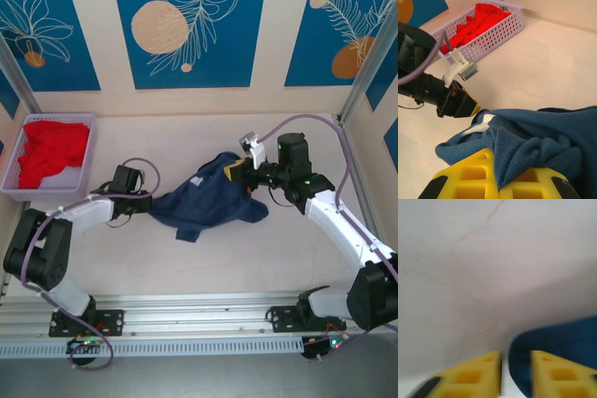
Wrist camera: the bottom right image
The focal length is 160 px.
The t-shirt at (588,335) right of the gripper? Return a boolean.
true
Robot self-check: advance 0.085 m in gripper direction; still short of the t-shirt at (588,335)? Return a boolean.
false
